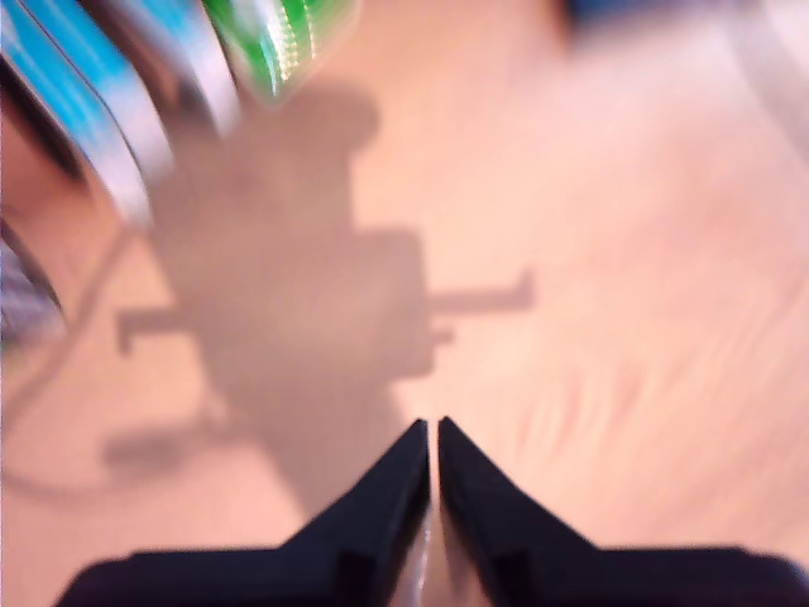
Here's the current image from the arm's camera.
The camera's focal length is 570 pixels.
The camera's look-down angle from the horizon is 84°.
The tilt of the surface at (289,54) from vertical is 49°.
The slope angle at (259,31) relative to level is 17°.
